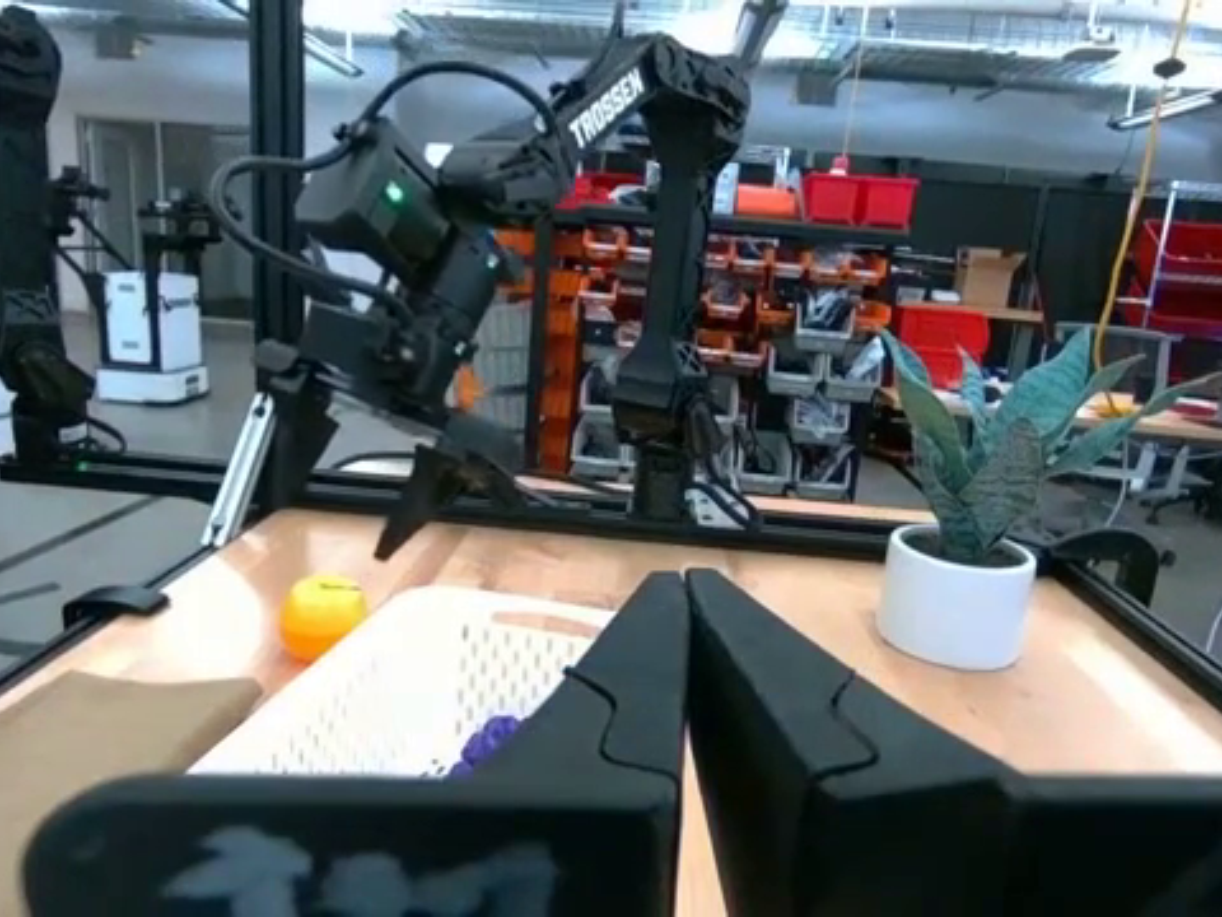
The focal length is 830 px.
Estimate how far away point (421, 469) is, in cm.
50.1
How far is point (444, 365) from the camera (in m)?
0.495
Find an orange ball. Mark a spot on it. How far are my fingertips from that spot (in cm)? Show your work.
Where the fingertips would meet: at (679, 602), depth ≈ 10.9 cm
Orange ball: at (327, 610), depth ≈ 49.3 cm
Forward = object depth − fingertip depth = 49.3 − 10.9 = 38.4 cm
Right of the fingertips ≈ -17.4 cm
Down from the fingertips ≈ 7.0 cm
Total distance = √(forward² + right² + down²) = √(38.4² + (-17.4)² + 7.0²) = 42.7 cm
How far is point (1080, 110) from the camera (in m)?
4.507
